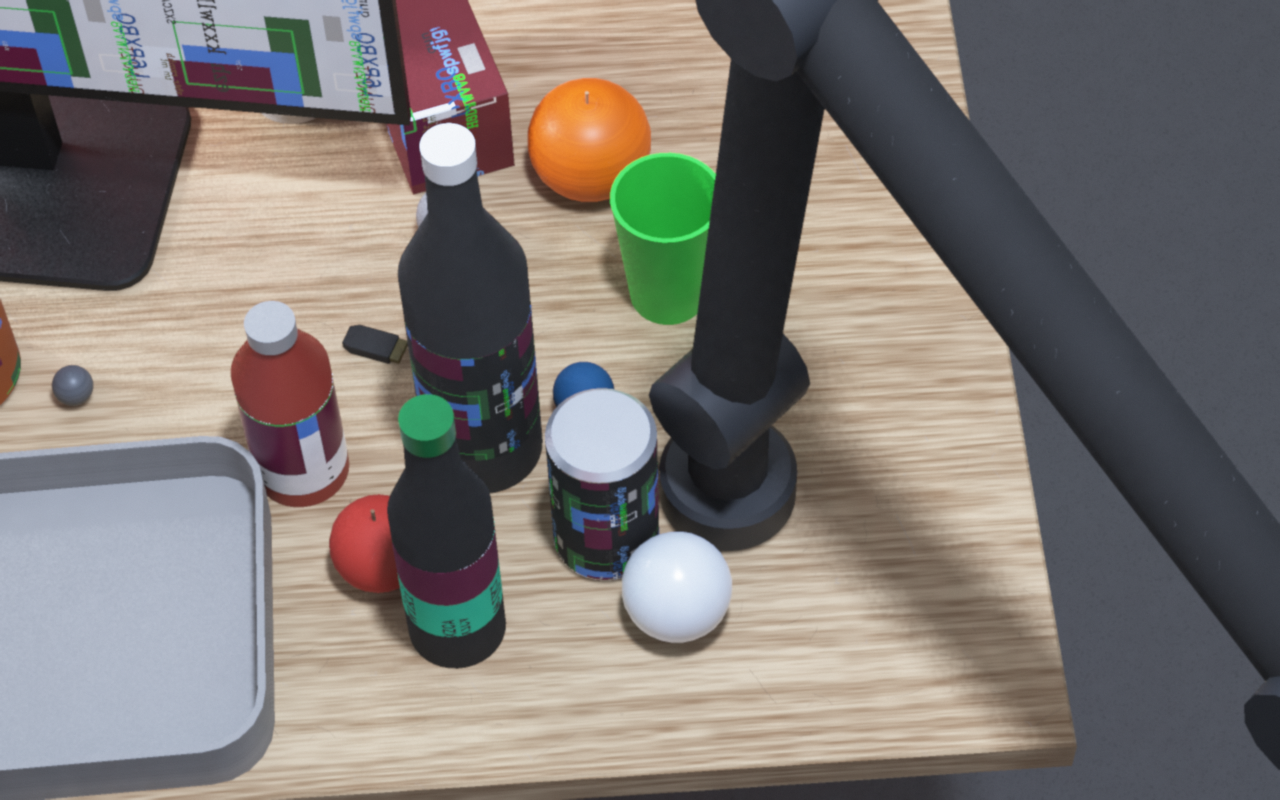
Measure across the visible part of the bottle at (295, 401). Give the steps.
Physical size: about 5.9 cm
Opposite edges: (240, 414), (335, 392)
Apparent size = sqrt((335 - 240)^2 + (414 - 392)^2) = 98 px
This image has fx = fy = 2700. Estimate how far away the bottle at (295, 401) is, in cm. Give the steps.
Depth = focal length * physical size / apparent size = 2700 * 5.9 / 98 = 162.6 cm
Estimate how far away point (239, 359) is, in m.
1.615
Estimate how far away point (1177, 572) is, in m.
2.750
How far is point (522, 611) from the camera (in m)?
1.659
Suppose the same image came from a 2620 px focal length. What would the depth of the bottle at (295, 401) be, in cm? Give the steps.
Depth = focal length * physical size / apparent size = 2620 * 5.9 / 98 = 157.7 cm
